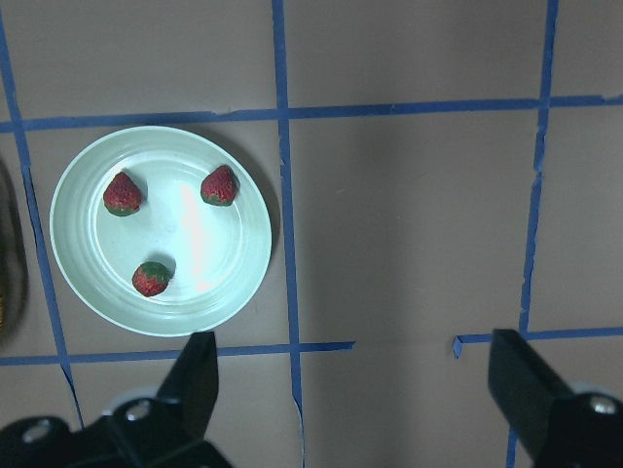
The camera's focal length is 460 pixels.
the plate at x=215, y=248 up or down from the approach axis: Down
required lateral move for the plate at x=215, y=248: Left
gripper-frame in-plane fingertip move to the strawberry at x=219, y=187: 10.3cm to the left / 2.8cm up
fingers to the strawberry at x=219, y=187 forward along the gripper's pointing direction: 24.2cm
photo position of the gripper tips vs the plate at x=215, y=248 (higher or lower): Lower
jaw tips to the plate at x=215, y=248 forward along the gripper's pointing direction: 27.1cm
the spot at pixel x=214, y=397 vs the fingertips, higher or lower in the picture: Lower
